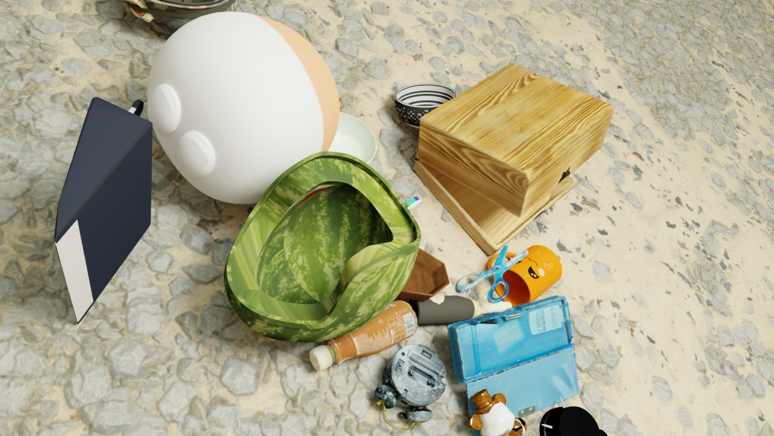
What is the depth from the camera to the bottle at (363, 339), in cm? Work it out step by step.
Edges: (315, 369), (414, 311)
Actual size across the line of sight ≈ 16.8 cm
Size in the image = √((414 − 315)² + (369 − 311)²) = 115 px
Focal length ≈ 550 px
Distance = focal length × actual size / size in the image = 550 × 16.8 / 115 = 80.3 cm
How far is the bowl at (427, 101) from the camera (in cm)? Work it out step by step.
Edges: (394, 96), (456, 96)
Actual size across the line of sight ≈ 12.1 cm
Size in the image = 456 − 394 = 62 px
Distance = focal length × actual size / size in the image = 550 × 12.1 / 62 = 107.3 cm
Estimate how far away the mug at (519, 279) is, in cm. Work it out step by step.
Edges: (504, 298), (562, 267)
Actual size across the line of sight ≈ 11.6 cm
Size in the image = √((562 − 504)² + (298 − 267)²) = 66 px
Distance = focal length × actual size / size in the image = 550 × 11.6 / 66 = 96.7 cm
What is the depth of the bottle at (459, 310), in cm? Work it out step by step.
Edges: (416, 317), (511, 304)
Actual size across the line of sight ≈ 15.7 cm
Size in the image = √((511 − 416)² + (317 − 304)²) = 96 px
Distance = focal length × actual size / size in the image = 550 × 15.7 / 96 = 89.9 cm
